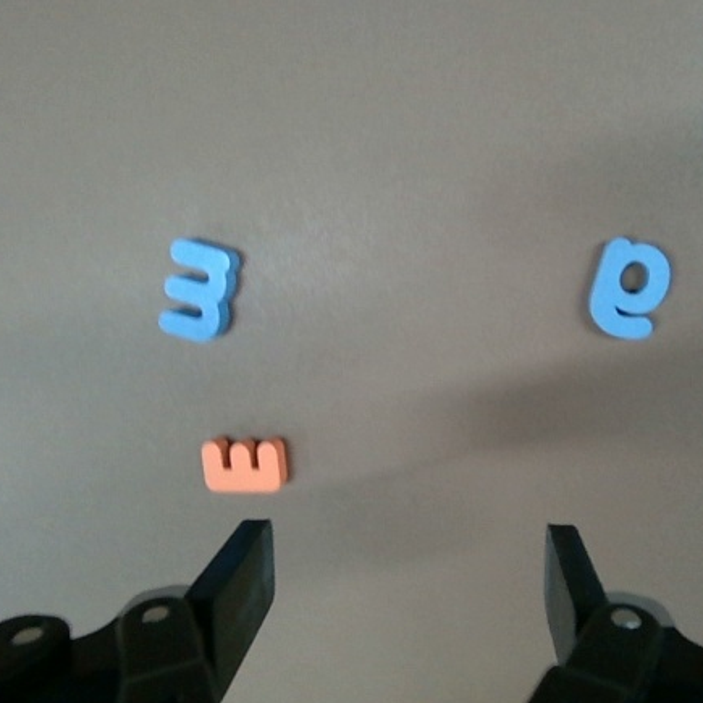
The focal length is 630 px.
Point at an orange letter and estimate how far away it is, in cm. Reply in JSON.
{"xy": [246, 463], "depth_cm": 24.4}
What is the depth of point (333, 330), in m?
0.239
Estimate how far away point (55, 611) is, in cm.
27.6
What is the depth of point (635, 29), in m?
0.209
